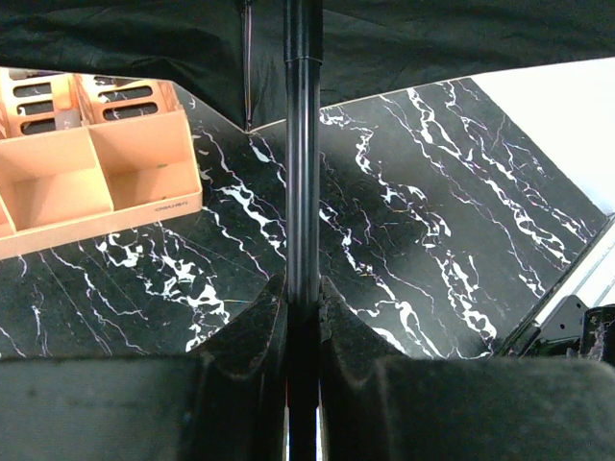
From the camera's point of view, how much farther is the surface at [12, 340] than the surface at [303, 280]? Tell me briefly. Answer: Relative to the surface at [303, 280], the surface at [12, 340] is further back by 25.2 centimeters.
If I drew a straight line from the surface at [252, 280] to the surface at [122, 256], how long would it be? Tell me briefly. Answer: The surface at [122, 256] lies at a distance from the surface at [252, 280] of about 12.9 centimeters.
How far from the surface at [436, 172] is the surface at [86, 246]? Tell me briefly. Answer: The real-world distance between the surface at [86, 246] and the surface at [436, 172] is approximately 41.1 centimeters.
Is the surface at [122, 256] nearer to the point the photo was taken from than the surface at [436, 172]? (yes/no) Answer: yes
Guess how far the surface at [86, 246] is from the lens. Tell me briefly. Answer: In this image, the depth of the surface at [86, 246] is roughly 40.2 centimeters.
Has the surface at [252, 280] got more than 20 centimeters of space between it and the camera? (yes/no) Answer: yes
